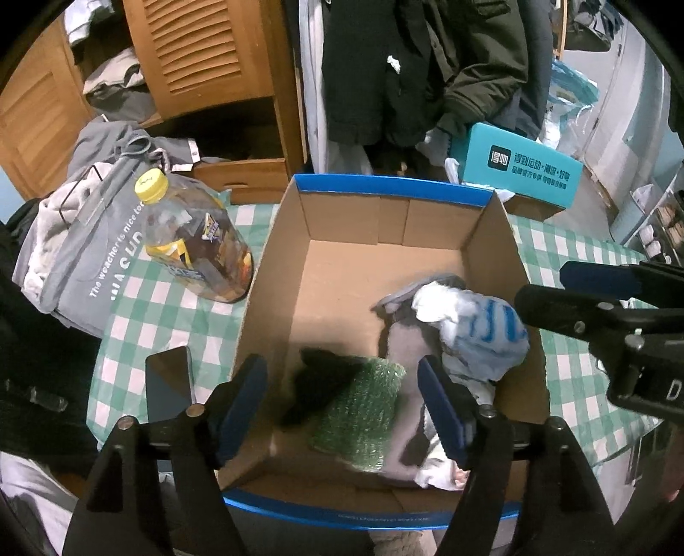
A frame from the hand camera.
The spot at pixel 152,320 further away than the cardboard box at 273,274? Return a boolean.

True

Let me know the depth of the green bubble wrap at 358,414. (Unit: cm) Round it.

21cm

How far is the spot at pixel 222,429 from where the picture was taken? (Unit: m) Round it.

0.06m

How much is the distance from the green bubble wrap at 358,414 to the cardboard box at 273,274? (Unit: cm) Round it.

15cm

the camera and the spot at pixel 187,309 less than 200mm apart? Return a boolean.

False

